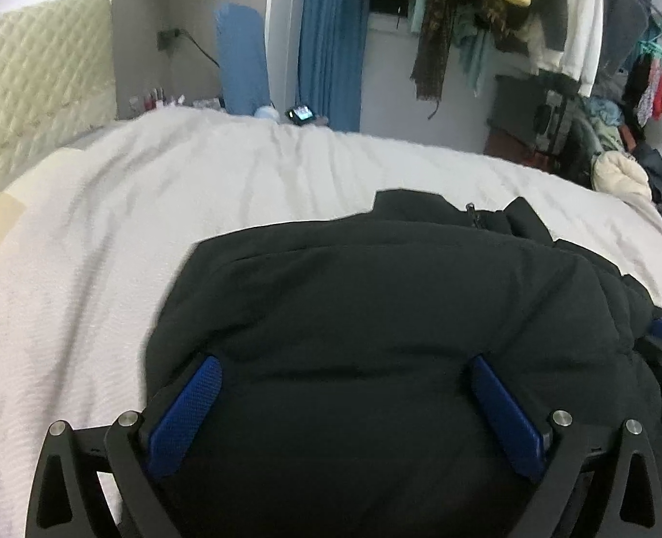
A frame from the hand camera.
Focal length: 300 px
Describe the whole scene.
Two gripper jaws with blue pads reach over a dark padded garment lying on a bed with a white cover. Behind the bed are blue fabric, some small items and a device with a lit screen. Clothes hang and are piled up at the upper right.
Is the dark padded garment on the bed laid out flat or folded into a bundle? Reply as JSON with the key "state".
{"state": "folded into a bundle"}
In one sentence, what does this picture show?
A two-jawed gripper is positioned at a dark padded garment on a white-covered bed in a bedroom with clothes hanging in the background.
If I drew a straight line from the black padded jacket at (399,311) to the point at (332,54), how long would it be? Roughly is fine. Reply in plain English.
Straight-line distance, the black padded jacket at (399,311) to the point at (332,54): 75 in.
